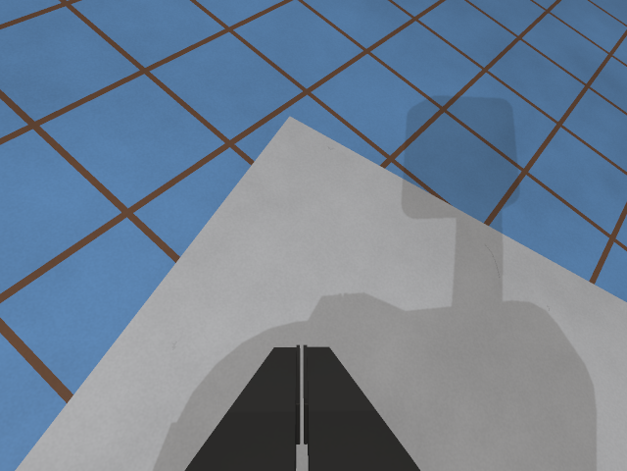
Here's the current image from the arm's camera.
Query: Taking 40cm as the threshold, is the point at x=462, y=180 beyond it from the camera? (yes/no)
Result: no
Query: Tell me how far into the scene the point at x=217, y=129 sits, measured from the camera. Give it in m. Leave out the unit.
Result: 0.164
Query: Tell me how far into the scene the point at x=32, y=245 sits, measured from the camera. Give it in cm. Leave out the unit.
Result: 12.7
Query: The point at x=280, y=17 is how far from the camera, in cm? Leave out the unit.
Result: 20.4
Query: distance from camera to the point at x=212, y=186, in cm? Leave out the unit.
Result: 15.1
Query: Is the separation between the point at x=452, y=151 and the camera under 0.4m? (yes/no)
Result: yes
